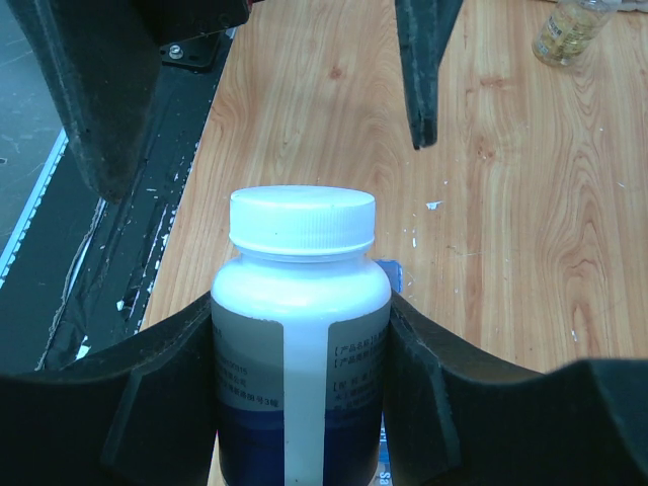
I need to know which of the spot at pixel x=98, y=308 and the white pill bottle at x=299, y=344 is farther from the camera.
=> spot at pixel x=98, y=308
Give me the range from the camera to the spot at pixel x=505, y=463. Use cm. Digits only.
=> 4.9
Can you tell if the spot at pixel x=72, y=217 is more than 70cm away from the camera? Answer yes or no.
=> no
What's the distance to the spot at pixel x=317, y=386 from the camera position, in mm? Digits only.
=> 92
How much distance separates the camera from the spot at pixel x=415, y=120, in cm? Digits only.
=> 9.3
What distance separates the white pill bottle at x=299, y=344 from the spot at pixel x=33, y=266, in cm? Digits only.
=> 32.6
